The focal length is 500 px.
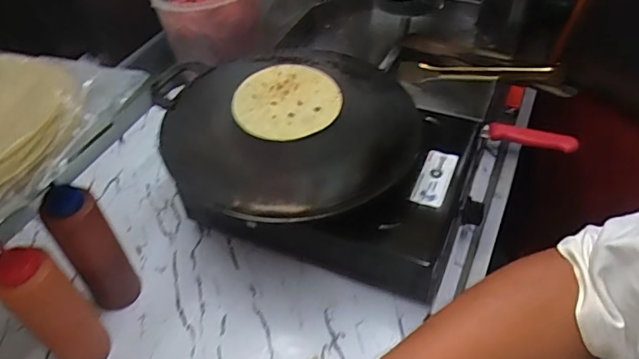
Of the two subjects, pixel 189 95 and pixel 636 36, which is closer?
pixel 189 95

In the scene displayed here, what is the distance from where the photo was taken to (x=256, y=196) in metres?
0.563

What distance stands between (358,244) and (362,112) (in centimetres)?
18.8

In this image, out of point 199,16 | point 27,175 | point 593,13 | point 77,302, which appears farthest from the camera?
point 593,13

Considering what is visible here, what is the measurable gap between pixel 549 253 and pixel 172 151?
0.426 m

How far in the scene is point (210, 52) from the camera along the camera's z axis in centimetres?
83.8

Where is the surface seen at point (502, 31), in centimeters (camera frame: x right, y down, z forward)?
(36.1, -29.4, 99.2)

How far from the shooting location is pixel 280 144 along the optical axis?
639mm

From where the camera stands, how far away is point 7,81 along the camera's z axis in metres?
0.472

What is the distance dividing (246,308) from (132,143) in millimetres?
389

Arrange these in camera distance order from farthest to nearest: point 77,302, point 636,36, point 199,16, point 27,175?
point 636,36
point 199,16
point 77,302
point 27,175

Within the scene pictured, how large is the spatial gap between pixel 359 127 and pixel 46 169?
0.367 metres

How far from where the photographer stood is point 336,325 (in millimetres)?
605

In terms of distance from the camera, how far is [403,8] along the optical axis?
802 mm

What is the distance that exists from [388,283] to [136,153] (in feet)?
1.556

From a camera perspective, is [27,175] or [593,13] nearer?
[27,175]

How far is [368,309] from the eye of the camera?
2.027 ft

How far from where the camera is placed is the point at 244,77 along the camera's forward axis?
70.0 centimetres

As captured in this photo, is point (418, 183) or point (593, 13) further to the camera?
point (593, 13)

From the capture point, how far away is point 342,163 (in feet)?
1.990

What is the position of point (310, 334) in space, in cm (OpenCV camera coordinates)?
(-1.1, 18.5, 59.8)

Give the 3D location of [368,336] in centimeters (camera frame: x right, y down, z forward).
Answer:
(5.8, 18.7, 59.5)

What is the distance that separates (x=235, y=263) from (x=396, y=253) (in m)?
0.227
